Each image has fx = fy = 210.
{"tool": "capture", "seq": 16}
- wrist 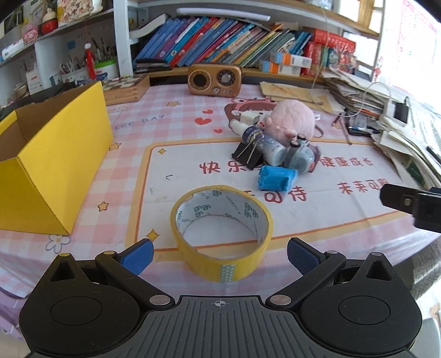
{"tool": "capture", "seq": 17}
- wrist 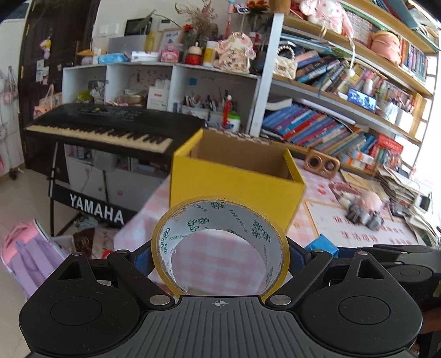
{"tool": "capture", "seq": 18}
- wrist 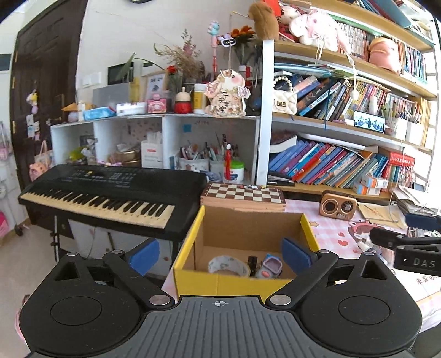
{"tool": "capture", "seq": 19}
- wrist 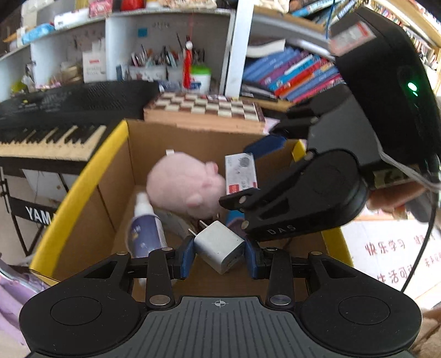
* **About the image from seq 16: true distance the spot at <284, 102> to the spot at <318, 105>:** 27.3 centimeters
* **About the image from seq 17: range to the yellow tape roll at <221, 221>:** 15.4 centimeters
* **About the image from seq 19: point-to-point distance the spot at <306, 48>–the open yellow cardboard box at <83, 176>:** 65.2 centimeters
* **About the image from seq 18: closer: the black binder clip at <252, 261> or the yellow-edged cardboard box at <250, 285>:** the yellow-edged cardboard box
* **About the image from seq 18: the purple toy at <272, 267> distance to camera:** 38.2 centimeters
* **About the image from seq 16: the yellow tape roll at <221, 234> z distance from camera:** 21.5 centimeters
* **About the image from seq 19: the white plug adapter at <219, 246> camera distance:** 13.3 centimeters
